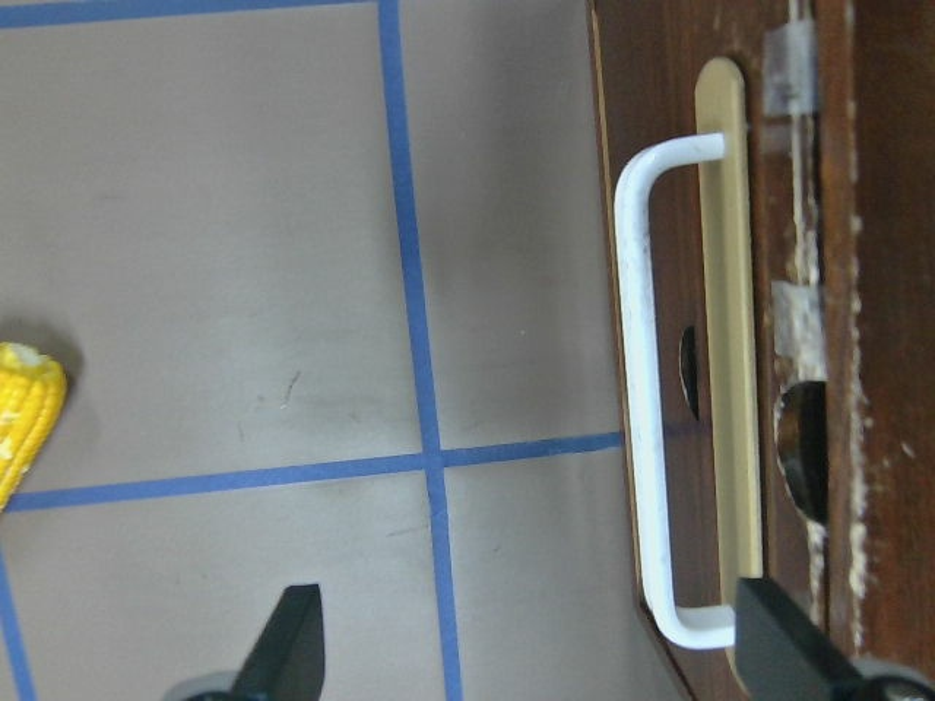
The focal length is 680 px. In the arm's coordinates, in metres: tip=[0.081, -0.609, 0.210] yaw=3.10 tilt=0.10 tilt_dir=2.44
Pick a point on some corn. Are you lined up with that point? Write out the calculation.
Corn: pixel (31, 376)
Spot straight below the gripper: (467, 392)
Offset right in the image: about -0.207 m
Offset up in the image: about 0.024 m
Image right, in the arm's axes = (cos(yaw), sin(yaw)) = (cos(3.10), sin(3.10)) = (-0.999, 0.042)
Image up, in the arm's axes = (-sin(yaw), cos(yaw)) = (-0.042, -0.999)
Move = offset right * image right + offset up * image up = -0.207 * (-0.999, 0.042) + 0.024 * (-0.042, -0.999) = (0.206, -0.033) m
New position = tip + move = (0.081, -0.609) + (0.206, -0.033) = (0.287, -0.642) m
Distance to move = sqrt(0.206^2 + (-0.033)^2) = 0.209 m
Lined up (within 0.02 m)? 0.209 >= 0.02, so no
